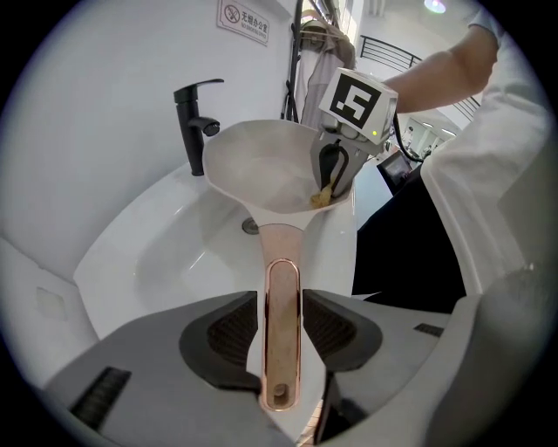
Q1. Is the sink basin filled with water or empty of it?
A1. The basin looks empty of water.

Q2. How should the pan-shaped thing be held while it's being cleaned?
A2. Firmly by its handle

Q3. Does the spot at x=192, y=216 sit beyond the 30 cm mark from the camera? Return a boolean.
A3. false

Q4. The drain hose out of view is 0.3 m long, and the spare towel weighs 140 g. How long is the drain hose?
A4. The drain hose is 0.3 m long.

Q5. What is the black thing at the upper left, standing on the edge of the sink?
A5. It is a black faucet with a lever on top.

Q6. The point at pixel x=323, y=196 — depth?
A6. 22.6 cm

